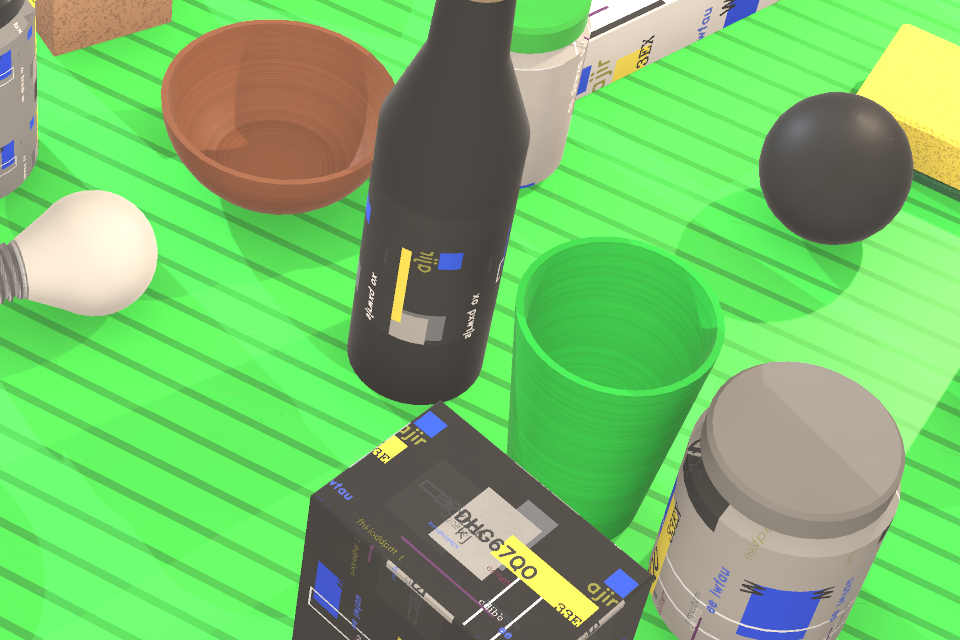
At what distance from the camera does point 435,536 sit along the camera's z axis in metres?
0.708

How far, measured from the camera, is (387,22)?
1112 millimetres

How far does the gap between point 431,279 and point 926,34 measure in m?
0.350

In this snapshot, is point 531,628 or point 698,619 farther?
point 698,619

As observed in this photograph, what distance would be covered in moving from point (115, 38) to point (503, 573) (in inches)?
18.55

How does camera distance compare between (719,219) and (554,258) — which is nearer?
(554,258)

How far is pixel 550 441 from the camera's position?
86.0cm

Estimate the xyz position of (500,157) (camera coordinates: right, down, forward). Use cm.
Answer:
(0.8, -6.2, 85.1)

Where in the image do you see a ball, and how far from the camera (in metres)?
(836,168), 0.997 metres

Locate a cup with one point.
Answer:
(611,341)

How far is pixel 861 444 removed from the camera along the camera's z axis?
2.726 ft

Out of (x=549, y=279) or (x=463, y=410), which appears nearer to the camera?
(x=549, y=279)

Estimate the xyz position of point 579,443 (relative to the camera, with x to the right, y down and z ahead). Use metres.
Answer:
(0.038, 0.047, 0.851)

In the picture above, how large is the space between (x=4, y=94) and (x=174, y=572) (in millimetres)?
223

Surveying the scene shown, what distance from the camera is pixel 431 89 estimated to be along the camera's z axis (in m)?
0.835

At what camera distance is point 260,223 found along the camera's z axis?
1009 mm

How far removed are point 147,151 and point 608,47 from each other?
0.751 feet

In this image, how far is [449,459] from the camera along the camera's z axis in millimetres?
729

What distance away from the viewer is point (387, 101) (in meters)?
0.862
